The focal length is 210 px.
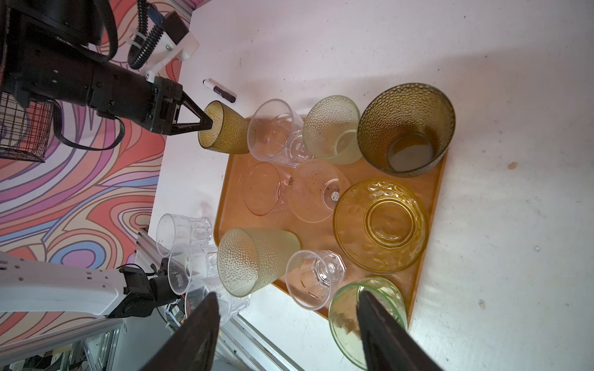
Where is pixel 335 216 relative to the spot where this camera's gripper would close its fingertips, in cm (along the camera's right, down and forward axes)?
(5.4, -1.9, 12.4)

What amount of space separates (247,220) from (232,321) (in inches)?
7.56

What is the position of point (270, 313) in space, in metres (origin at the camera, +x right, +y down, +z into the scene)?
(-0.025, 0.211, 0.364)

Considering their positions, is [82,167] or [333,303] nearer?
[333,303]

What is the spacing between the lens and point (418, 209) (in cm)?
18.0

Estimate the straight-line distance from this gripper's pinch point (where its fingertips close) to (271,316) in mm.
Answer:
314

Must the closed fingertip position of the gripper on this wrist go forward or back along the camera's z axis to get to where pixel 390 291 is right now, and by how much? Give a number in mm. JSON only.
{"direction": "forward", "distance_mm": 122}

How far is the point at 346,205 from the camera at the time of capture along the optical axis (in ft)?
0.750

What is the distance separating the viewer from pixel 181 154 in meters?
0.612

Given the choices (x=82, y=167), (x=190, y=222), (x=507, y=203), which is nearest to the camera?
(x=507, y=203)

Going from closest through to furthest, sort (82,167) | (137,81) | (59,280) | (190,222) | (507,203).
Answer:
1. (507,203)
2. (137,81)
3. (59,280)
4. (190,222)
5. (82,167)

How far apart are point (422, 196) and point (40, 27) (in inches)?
16.57

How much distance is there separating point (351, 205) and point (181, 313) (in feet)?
1.619

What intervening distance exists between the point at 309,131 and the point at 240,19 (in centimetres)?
42.6

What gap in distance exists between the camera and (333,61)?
349mm

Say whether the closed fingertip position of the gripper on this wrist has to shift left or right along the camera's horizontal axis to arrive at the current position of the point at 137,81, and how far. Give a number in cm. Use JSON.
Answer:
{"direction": "left", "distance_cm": 18.3}

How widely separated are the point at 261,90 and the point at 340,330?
1.360ft

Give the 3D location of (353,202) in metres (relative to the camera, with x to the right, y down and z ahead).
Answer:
(0.078, 0.019, 0.238)

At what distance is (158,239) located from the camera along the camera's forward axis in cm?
46.1

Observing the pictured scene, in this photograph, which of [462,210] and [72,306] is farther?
[72,306]

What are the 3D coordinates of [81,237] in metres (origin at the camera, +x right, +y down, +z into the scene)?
(-0.604, 0.147, 0.618)

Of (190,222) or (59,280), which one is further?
(190,222)

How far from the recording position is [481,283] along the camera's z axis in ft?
0.703

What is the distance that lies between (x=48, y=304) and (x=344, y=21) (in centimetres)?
63.1

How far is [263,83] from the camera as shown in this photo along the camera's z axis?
1.451 ft

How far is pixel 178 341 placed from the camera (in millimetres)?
67

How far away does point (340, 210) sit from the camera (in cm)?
22.2
